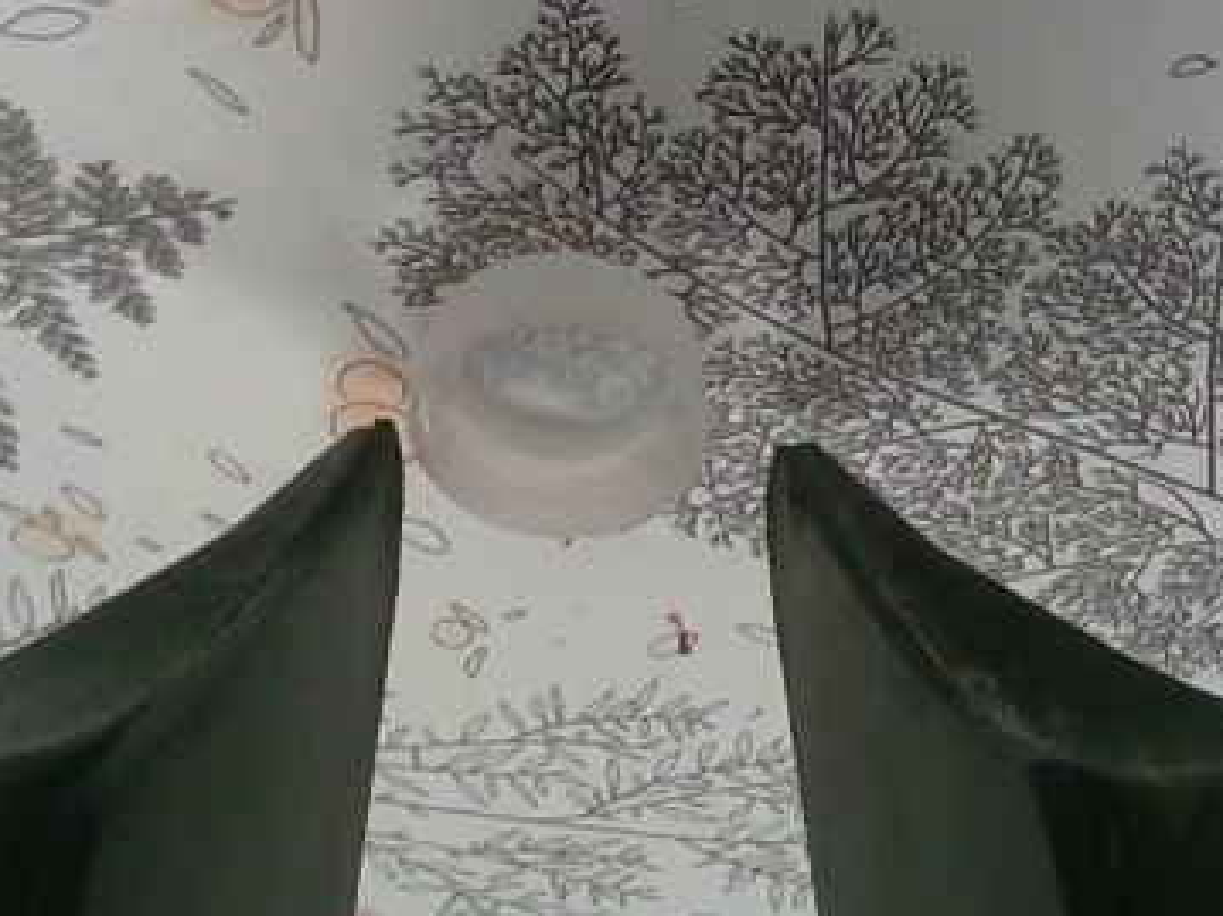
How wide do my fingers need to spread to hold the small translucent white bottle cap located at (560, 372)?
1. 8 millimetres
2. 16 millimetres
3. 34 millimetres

3

